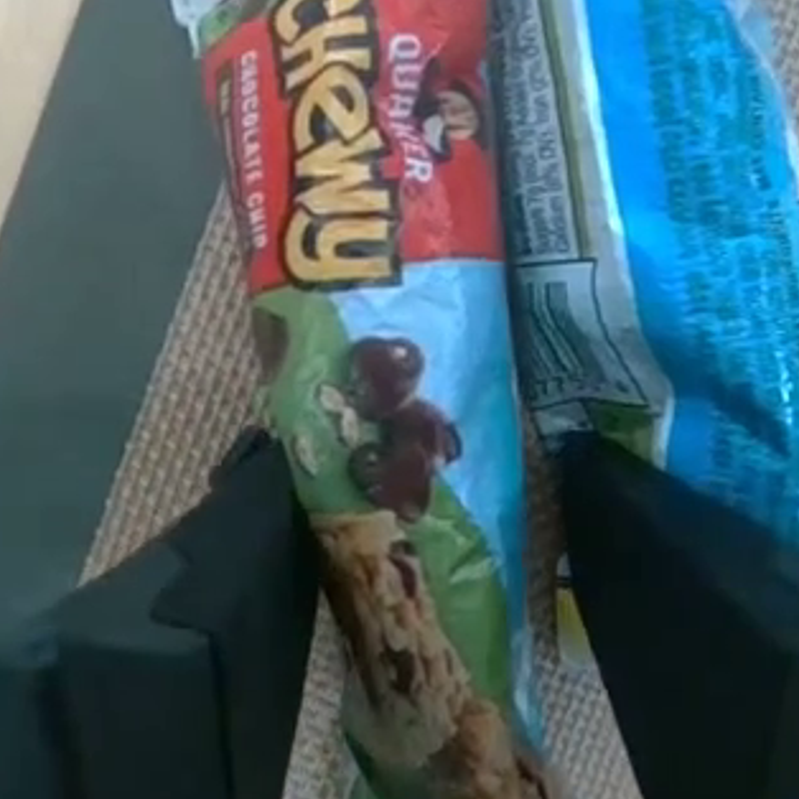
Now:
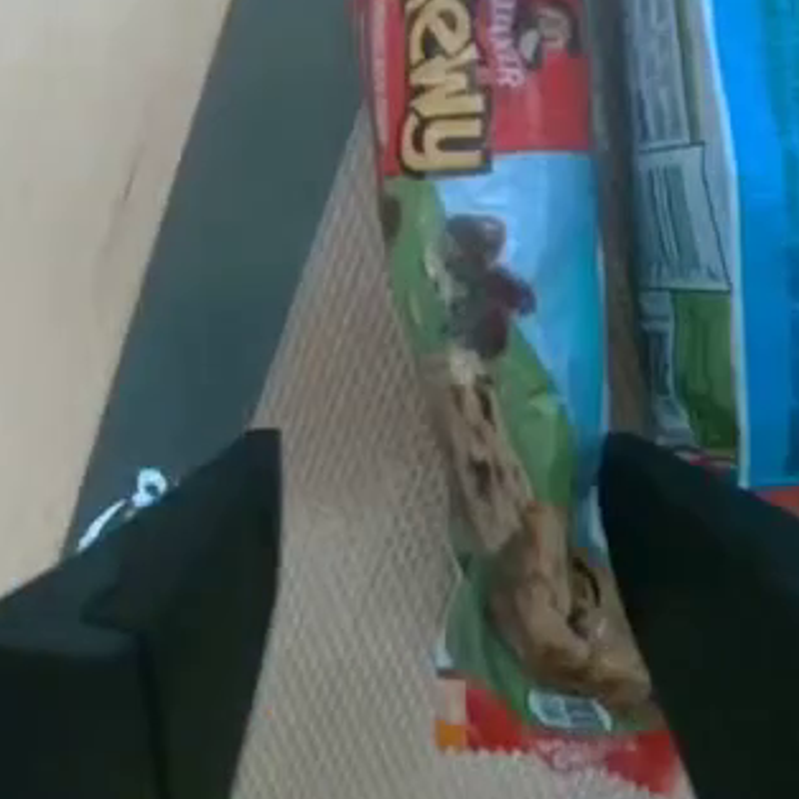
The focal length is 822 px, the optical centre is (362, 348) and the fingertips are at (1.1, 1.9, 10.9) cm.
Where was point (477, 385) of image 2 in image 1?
[393, 553]
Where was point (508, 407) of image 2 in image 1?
[434, 580]
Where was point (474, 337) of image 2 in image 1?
[388, 492]
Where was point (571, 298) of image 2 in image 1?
[493, 437]
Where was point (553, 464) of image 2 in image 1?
[491, 649]
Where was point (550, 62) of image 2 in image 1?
[459, 155]
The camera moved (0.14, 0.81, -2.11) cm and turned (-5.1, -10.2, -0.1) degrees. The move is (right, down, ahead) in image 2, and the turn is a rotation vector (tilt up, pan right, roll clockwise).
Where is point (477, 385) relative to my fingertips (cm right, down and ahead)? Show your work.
Match in image 1: (393, 553)
Lens distortion: small
Without the rotation = (393, 553) rotated by (5.1, 10.2, 0.1) degrees = (540, 481)
Parallax in y = 481 - 385 = 96 px
Pixels from centre = 481 - 348 = 133 px
Depth = (focal length * move down - pixels from centre * move ahead) / parallax = (822 * 0.81 - 133 * (-2.11)) / 96 = (665.82 - (-280.63)) / 96 = 946.45 / 96 = 9.9 cm
Right of the camera = (x - centre x) * depth / focal length = (477 - 362) * 9.9 / 822 = 1.4 cm
Down from the camera = (y - centre y) * depth / focal length = (385 - 348) * 9.9 / 822 = 0.4 cm
From the fingertips = (right, down, depth) - fingertips = (1.4, 0.4, 9.9) - (1.1, 1.9, 10.9) = (0.3, -1.5, -1.0) cm
Between the fingers? maybe
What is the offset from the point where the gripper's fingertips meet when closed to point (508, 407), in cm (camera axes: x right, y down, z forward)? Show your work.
Match in image 1: (434, 580)
Lens distortion: small
Without the rotation = (434, 580) rotated by (5.1, 10.2, 0.1) degrees = (582, 509)
Parallax in y = 509 - 407 = 102 px
Pixels from centre = 509 - 348 = 161 px
Depth = (focal length * move down - pixels from centre * move ahead) / parallax = (822 * 0.81 - 161 * (-2.11)) / 102 = (665.82 - (-339.71)) / 102 = 1005.53 / 102 = 9.9 cm
Right of the camera = (x - centre x) * depth / focal length = (508 - 362) * 9.9 / 822 = 1.8 cm
Down from the camera = (y - centre y) * depth / focal length = (407 - 348) * 9.9 / 822 = 0.7 cm
From the fingertips = (right, down, depth) - fingertips = (1.8, 0.7, 9.9) - (1.1, 1.9, 10.9) = (0.7, -1.2, -1.0) cm
Between the fingers? maybe
